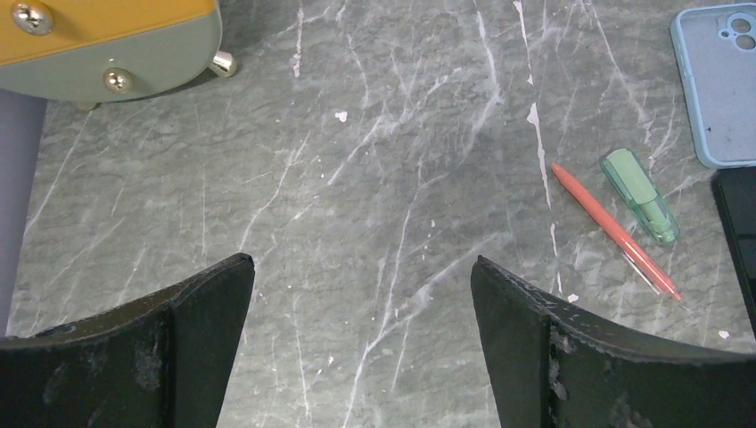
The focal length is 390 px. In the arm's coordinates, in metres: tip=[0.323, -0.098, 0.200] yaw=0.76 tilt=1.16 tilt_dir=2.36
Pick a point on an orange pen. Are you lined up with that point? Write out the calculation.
Orange pen: pixel (615, 231)
Going straight down, the gripper lands at: (386, 295)
Gap right in the image ≈ 0.188 m
Gap up in the image ≈ 0.051 m
Image right, in the arm's axes = (cos(yaw), sin(yaw)) = (cos(0.76), sin(0.76)) = (0.725, 0.689)
Image up, in the arm's axes = (-sin(yaw), cos(yaw)) = (-0.689, 0.725)
Move = gap right × image right + gap up × image up = 0.188 × (0.725, 0.689) + 0.051 × (-0.689, 0.725) = (0.101, 0.167) m
Target = tip + move = (0.323, -0.098) + (0.101, 0.167) = (0.424, 0.069) m
Distance to move = √(0.101² + 0.167²) = 0.195 m
Lined up (within 0.02 m)? 0.195 ≥ 0.02, so no
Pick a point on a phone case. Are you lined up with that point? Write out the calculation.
Phone case: pixel (712, 30)
Going straight down, the gripper lands at: (386, 295)
Gap right in the image ≈ 0.298 m
Gap up in the image ≈ 0.237 m
Image right, in the arm's axes = (cos(yaw), sin(yaw)) = (cos(0.76), sin(0.76)) = (0.725, 0.689)
Image up, in the arm's axes = (-sin(yaw), cos(yaw)) = (-0.689, 0.725)
Move = gap right × image right + gap up × image up = 0.298 × (0.725, 0.689) + 0.237 × (-0.689, 0.725) = (0.053, 0.377) m
Target = tip + move = (0.323, -0.098) + (0.053, 0.377) = (0.376, 0.279) m
Distance to move = √(0.053² + 0.377²) = 0.381 m
Lined up (within 0.02 m)? 0.381 ≥ 0.02, so no
